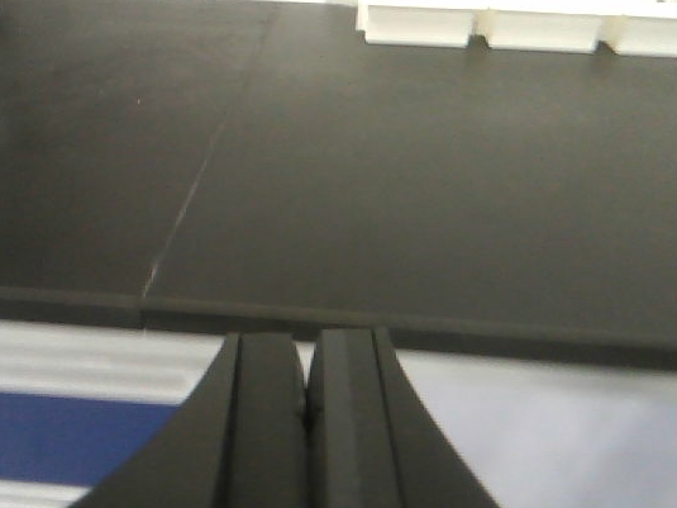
Estimate the distance between the camera and pixel (333, 402). 95 millimetres.
How big is the depth gap between pixel (203, 29) and pixel (604, 156)? 255 millimetres.
Please identify which of pixel (400, 444) and pixel (122, 251) is nearest the camera. Pixel (400, 444).
Measure how far pixel (333, 402) and pixel (203, 29) are from each other. 809 millimetres.
